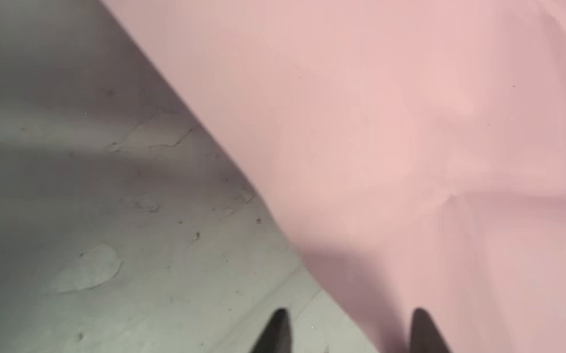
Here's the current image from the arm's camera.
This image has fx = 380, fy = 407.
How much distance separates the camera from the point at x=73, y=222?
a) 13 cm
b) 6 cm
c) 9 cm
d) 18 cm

a) 13 cm

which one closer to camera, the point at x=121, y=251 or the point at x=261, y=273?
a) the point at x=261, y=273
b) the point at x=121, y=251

b) the point at x=121, y=251

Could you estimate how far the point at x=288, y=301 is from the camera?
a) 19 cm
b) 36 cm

a) 19 cm

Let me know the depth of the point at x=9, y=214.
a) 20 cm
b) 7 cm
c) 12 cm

c) 12 cm

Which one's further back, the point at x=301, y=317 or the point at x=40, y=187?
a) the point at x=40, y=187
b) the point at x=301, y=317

b) the point at x=301, y=317

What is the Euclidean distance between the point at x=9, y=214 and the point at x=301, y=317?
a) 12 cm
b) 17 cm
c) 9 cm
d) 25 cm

a) 12 cm

